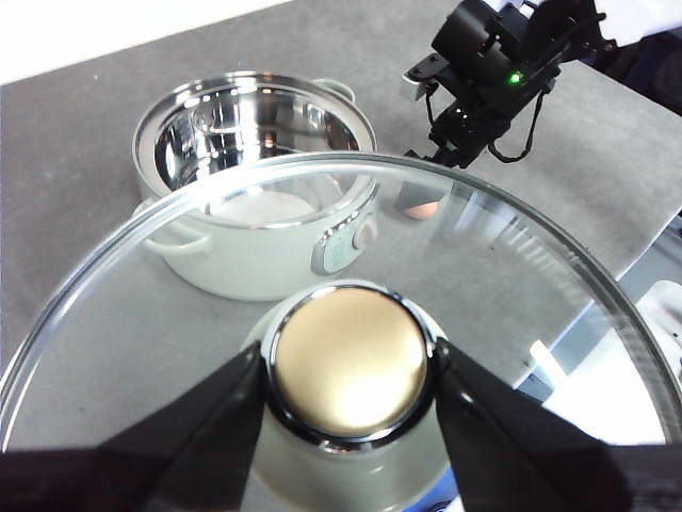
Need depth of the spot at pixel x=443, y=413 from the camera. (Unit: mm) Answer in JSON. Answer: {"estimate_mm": 113}
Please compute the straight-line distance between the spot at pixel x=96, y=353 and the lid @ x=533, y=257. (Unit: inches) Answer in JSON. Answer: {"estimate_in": 16.7}
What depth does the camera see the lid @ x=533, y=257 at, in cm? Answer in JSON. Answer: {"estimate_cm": 20.4}
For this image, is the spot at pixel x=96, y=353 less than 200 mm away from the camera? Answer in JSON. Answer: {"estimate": false}
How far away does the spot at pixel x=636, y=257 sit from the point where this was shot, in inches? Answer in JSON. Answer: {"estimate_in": 24.3}
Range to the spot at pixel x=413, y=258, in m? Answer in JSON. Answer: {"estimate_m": 0.576}
